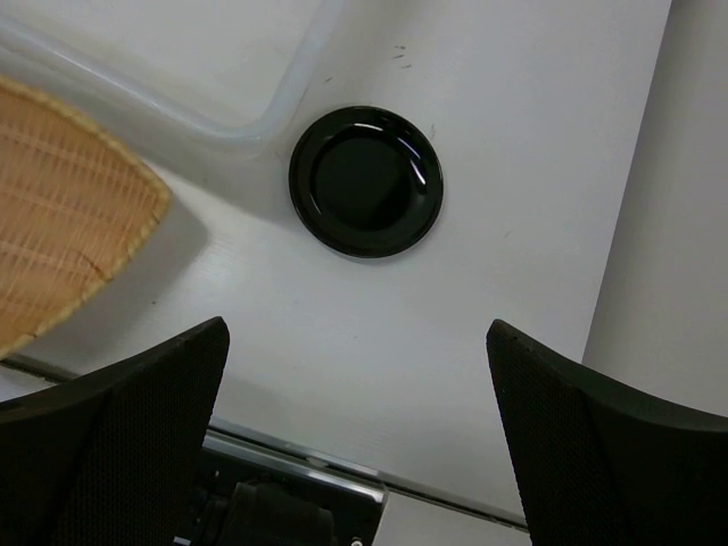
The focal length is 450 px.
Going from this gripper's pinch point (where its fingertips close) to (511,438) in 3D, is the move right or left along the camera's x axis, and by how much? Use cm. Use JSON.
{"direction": "right", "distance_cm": 4.3}

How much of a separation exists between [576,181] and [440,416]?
290 millimetres

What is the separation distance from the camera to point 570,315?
1.527 feet

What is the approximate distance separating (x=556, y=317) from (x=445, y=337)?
12.4cm

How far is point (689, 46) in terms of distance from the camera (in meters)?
0.527

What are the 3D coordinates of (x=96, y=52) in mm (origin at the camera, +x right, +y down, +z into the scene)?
(-254, -198, 403)

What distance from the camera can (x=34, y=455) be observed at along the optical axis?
0.213ft

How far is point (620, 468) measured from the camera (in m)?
0.068

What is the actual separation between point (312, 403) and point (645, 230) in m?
0.396

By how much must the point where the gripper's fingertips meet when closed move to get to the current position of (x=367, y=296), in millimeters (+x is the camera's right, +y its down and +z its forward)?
(0, 6, 279)

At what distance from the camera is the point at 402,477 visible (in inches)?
16.39

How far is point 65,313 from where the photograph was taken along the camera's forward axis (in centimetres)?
31.8

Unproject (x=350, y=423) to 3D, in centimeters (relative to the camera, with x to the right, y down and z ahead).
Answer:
(-2.2, 14.3, 41.3)

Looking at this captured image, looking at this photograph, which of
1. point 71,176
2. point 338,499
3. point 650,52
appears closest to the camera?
point 71,176

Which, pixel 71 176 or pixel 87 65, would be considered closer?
pixel 87 65

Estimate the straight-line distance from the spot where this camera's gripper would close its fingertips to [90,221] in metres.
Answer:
0.274

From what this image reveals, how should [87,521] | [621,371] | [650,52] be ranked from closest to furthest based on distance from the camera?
[87,521], [621,371], [650,52]

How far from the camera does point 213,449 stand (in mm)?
381

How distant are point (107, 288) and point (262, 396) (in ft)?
0.538

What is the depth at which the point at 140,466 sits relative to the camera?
0.094 m

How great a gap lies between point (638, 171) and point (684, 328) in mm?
178

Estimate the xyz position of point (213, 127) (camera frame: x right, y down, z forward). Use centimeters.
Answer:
(-10.5, -9.3, 29.1)

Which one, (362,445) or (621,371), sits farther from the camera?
(621,371)

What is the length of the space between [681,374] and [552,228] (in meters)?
0.205

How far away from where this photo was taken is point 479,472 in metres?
0.430

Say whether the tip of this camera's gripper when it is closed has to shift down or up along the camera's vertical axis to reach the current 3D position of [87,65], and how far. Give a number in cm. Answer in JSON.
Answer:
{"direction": "up", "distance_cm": 15.1}

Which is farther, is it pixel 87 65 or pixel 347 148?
pixel 347 148
